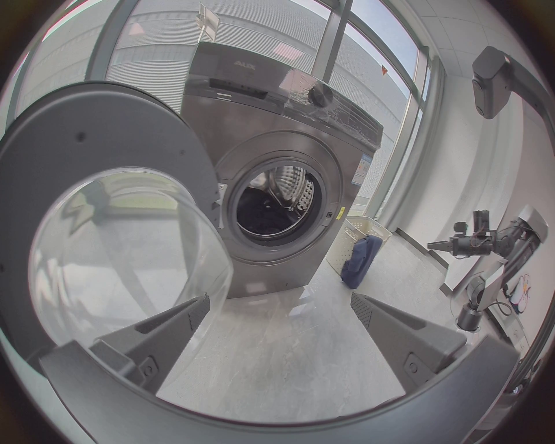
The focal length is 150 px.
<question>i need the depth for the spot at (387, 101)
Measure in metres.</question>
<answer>1.156 m</answer>
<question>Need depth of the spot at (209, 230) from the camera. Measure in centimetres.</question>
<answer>21.2 cm</answer>
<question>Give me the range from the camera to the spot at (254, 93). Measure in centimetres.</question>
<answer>24.7 cm</answer>
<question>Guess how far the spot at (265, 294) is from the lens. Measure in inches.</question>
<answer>27.4 in</answer>
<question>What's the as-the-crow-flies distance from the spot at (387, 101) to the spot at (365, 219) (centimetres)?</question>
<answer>146.2 cm</answer>
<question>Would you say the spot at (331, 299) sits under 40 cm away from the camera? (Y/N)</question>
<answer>N</answer>
